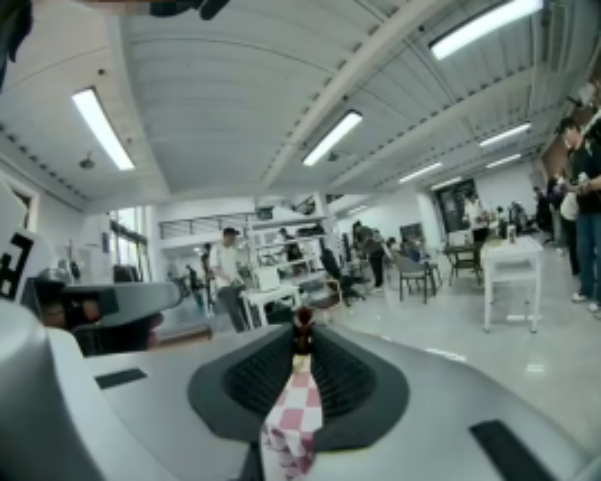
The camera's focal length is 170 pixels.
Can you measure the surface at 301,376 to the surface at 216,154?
Approximately 2.83 meters.
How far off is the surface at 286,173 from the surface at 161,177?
It's about 2.30 meters.
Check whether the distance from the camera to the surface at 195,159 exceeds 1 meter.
Yep.
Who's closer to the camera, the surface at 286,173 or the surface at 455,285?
Closer: the surface at 455,285
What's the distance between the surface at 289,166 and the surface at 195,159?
Approximately 1.71 meters.
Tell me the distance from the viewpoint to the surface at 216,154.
2.27 meters, roughly.
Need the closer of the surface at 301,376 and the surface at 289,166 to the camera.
It's the surface at 301,376.
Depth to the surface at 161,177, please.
Depth: 2.04 meters.
